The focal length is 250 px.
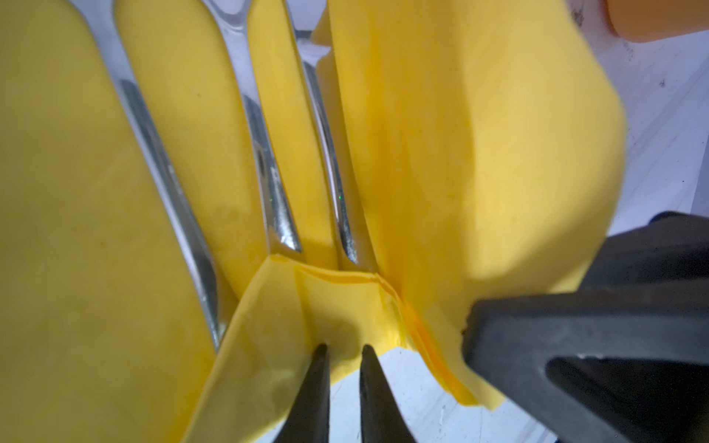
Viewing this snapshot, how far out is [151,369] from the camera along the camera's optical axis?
72 millimetres

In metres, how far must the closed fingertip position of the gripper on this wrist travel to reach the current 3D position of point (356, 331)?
0.011

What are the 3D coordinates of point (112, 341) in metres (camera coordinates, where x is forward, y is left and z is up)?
(0.066, 0.063, -0.031)

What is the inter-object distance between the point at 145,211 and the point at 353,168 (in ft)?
0.203

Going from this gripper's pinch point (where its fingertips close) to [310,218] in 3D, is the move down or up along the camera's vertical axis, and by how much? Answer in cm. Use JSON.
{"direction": "up", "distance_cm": 5.1}

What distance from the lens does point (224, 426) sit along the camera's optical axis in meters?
0.080

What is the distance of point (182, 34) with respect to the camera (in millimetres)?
62

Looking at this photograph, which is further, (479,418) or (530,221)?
(479,418)

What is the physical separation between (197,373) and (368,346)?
0.056 m

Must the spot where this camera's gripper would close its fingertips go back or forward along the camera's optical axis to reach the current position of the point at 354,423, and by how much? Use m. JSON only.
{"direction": "forward", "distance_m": 0.022}

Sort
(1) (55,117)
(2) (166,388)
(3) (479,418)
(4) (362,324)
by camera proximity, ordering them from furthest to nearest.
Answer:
(3) (479,418), (4) (362,324), (2) (166,388), (1) (55,117)

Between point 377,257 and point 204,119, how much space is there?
2.82 inches

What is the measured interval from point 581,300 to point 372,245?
61 mm

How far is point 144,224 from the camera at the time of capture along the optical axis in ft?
0.213

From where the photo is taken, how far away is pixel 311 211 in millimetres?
85

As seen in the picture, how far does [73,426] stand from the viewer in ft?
0.214

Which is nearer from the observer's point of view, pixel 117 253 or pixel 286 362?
pixel 117 253

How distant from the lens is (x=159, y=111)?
6.3cm

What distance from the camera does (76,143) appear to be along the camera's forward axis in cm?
5.7

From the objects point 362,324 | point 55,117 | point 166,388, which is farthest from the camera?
point 362,324

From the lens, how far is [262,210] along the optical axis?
78 millimetres

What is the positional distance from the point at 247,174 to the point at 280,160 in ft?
0.034

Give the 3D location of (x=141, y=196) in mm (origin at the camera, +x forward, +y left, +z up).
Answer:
(64, 53, 5)

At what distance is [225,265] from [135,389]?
0.130 ft

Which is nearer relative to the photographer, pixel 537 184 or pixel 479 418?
pixel 537 184

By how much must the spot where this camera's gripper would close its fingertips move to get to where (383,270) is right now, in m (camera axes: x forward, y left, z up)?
(0.006, -0.015, 0.031)

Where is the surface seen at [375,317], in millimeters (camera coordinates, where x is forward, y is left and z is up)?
(102, -11, -38)
